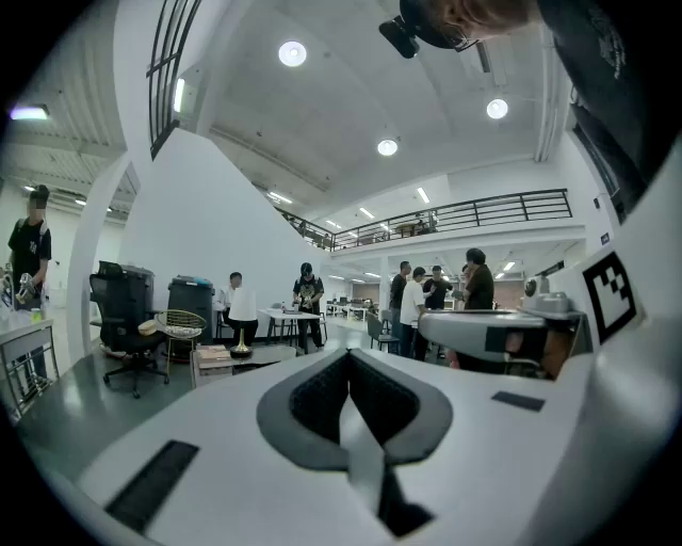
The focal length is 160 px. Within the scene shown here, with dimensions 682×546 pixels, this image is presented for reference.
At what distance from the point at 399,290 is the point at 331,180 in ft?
19.456

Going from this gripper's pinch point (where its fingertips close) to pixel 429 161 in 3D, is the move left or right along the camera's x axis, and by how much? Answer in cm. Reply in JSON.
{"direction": "right", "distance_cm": 267.4}

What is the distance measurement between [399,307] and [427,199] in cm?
578.3

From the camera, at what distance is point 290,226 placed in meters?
3.488

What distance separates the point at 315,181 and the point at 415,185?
426.9 centimetres

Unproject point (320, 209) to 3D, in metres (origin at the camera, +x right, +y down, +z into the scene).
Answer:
(-1.167, -3.128, 7.609)

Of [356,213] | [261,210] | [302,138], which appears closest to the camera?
[261,210]

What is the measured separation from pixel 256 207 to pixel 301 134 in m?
3.583

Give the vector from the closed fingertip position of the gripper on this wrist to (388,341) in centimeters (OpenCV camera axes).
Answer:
(67.1, 100.2, 219.1)

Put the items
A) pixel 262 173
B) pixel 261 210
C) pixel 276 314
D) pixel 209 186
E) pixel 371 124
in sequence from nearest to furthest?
1. pixel 276 314
2. pixel 209 186
3. pixel 261 210
4. pixel 371 124
5. pixel 262 173

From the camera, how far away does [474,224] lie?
141.11 inches

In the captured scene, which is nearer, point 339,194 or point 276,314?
point 276,314

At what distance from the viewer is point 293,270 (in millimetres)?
3585

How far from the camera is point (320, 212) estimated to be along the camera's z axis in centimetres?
759.1

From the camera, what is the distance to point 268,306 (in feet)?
10.003

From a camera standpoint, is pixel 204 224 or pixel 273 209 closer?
pixel 204 224

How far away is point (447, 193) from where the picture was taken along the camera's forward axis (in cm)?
557.4

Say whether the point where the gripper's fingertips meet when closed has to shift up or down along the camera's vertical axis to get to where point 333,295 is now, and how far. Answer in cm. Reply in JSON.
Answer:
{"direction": "down", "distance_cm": 108.7}

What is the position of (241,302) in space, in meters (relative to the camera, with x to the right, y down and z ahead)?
(-0.540, 0.156, 0.760)

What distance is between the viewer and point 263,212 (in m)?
2.967

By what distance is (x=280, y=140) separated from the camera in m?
4.446

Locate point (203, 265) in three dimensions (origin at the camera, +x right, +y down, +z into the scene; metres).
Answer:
(-2.286, -0.126, 2.127)

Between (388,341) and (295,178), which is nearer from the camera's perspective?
(388,341)

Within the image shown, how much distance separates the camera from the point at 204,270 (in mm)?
2140

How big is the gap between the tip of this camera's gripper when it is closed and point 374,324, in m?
2.460

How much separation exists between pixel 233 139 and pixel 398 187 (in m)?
6.075

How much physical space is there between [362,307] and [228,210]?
7.178 metres
